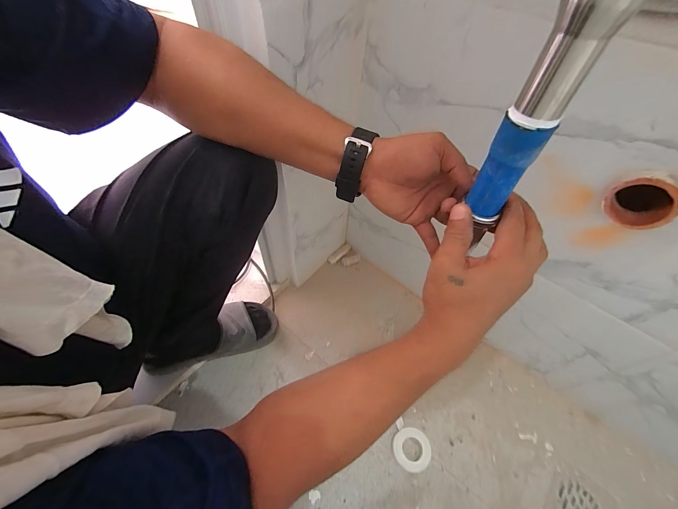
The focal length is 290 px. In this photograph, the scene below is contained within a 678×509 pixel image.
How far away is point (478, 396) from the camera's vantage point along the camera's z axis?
0.60 meters

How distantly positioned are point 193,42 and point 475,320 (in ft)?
1.18

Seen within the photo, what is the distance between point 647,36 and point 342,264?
0.63 metres

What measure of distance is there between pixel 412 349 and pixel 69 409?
0.26 metres

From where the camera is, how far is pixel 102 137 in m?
0.46

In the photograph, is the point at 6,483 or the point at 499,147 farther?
the point at 499,147

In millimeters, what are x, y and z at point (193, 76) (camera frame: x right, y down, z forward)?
(-134, -165, 271)

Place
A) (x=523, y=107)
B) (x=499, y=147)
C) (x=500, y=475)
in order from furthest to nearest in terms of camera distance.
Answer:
(x=500, y=475)
(x=499, y=147)
(x=523, y=107)

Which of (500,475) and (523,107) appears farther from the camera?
(500,475)

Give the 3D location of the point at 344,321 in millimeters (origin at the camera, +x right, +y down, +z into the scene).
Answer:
(13, 157, 687)

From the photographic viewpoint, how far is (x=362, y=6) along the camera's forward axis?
39.2cm

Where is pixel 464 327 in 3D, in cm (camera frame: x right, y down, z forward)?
(10.7, 6.2, 25.0)

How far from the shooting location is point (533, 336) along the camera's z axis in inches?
22.15

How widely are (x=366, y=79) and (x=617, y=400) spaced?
0.71m

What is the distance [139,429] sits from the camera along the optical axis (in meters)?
0.25

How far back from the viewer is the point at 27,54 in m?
0.21

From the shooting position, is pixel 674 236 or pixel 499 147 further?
pixel 674 236

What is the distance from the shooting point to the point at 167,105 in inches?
11.64

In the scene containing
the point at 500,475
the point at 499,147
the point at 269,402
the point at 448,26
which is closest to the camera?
the point at 499,147

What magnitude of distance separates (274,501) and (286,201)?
1.289 ft

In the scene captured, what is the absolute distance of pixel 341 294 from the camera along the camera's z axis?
2.427 ft

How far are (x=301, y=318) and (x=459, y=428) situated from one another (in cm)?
39.0

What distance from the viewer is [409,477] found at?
1.695 feet
